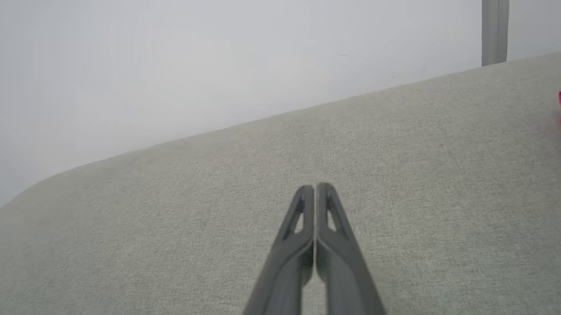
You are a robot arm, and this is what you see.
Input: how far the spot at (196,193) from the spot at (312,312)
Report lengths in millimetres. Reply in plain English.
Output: Around 229 mm, point to point.
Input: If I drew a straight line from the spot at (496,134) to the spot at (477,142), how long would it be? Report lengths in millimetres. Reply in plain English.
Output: Straight line: 23 mm.
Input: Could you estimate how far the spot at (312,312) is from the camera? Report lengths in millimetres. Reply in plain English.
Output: Depth: 184 mm.
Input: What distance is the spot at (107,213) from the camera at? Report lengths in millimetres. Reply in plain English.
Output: Around 415 mm.
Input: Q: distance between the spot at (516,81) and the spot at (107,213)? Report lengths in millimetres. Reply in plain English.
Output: They're about 553 mm apart.
